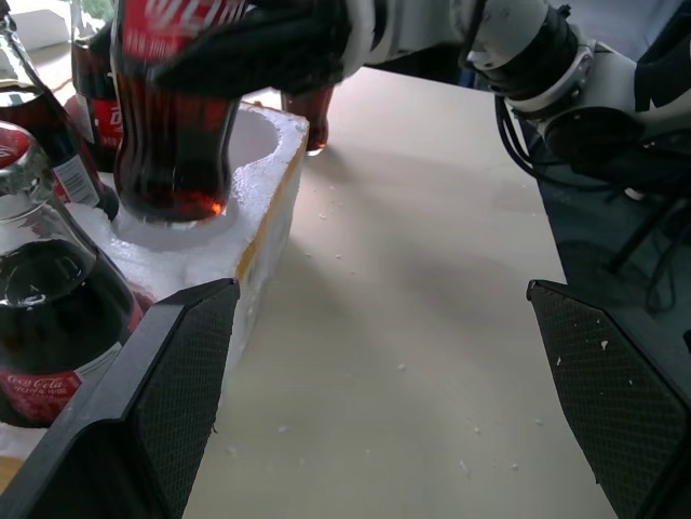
Query: Which one's further back, the spot at (432, 275) or the spot at (81, 375)?
A) the spot at (81, 375)
B) the spot at (432, 275)
Result: B) the spot at (432, 275)
Query: The spot at (603, 102) is how far from the camera?
A) 17.0 centimetres
B) 29.7 centimetres
C) 9.8 centimetres
Result: B) 29.7 centimetres
Query: Find the depth of the spot at (71, 305).
A) 20.1 centimetres
B) 13.0 centimetres
Result: B) 13.0 centimetres
